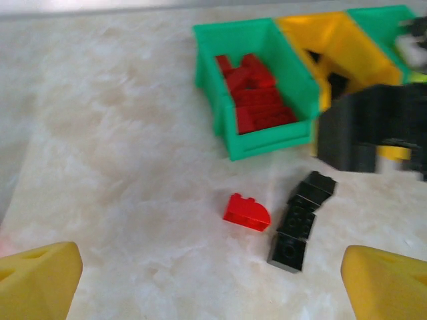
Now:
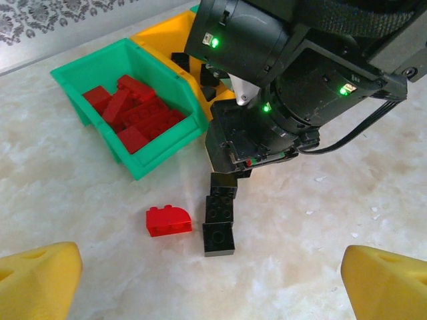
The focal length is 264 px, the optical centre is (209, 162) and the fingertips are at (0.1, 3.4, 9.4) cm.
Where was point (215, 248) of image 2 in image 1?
[282, 260]
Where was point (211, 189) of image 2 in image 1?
[295, 197]
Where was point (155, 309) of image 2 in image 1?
[203, 286]
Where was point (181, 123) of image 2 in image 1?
[293, 124]
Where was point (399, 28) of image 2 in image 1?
out of view
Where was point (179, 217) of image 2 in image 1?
[259, 214]
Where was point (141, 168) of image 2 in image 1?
[240, 151]
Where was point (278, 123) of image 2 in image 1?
out of view
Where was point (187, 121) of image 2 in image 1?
[299, 125]
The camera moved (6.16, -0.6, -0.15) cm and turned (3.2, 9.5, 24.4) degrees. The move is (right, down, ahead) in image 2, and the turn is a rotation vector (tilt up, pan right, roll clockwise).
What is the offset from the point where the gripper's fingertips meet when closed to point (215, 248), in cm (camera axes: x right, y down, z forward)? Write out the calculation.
In image 1: (282, 260)
Lens distortion: small
Corrected for the turn = (282, 260) rotated by (-3.2, -9.5, -24.4) degrees = (274, 243)
Shift in x = 274 - 215 = 59 px
Pixels from centre = 274 - 209 = 65 px
Depth = (focal length * move right - pixels from centre * move ahead) / shift = (264 * 6.16 - 65 * (-0.15)) / 59 = (1626.24 - (-9.75)) / 59 = 1635.99 / 59 = 27.7 cm
Right of the camera = (x - centre x) * depth / focal length = (215 - 209) * 27.7 / 264 = 0.6 cm
Down from the camera = (y - centre y) * depth / focal length = (248 - 162) * 27.7 / 264 = 9.0 cm
From the fingertips = (right, down, depth) - fingertips = (0.6, 9.0, 27.7) - (0.1, 3.4, 9.4) = (0.5, 5.6, 18.3) cm
Between the fingers? no
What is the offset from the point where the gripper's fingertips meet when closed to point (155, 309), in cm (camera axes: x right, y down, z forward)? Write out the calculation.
In image 1: (203, 286)
Lens distortion: small
Corrected for the turn = (203, 286) rotated by (-3.2, -9.5, -24.4) degrees = (216, 305)
Shift in x = 216 - 155 = 61 px
Pixels from centre = 216 - 209 = 7 px
Depth = (focal length * move right - pixels from centre * move ahead) / shift = (264 * 6.16 - 7 * (-0.15)) / 61 = (1626.24 - (-1.05)) / 61 = 1627.29 / 61 = 26.7 cm
Right of the camera ~ -5.5 cm
Down from the camera ~ 15.1 cm
From the fingertips = (right, down, depth) - fingertips = (-5.5, 15.1, 26.7) - (0.1, 3.4, 9.4) = (-5.6, 11.7, 17.3) cm
Between the fingers? no
